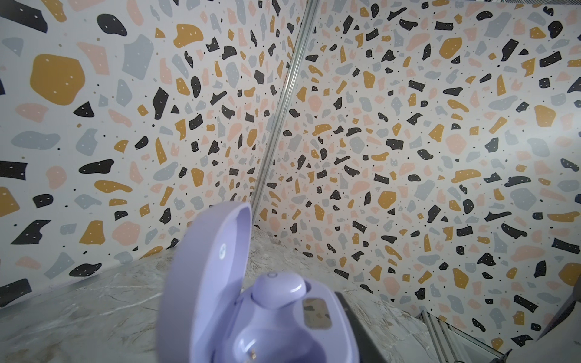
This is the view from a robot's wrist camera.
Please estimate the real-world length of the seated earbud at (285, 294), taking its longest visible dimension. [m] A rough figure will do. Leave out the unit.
0.02
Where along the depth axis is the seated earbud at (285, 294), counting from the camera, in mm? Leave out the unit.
81
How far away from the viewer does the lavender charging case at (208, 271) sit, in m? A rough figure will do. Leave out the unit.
0.07
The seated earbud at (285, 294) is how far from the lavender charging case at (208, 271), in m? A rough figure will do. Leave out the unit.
0.03
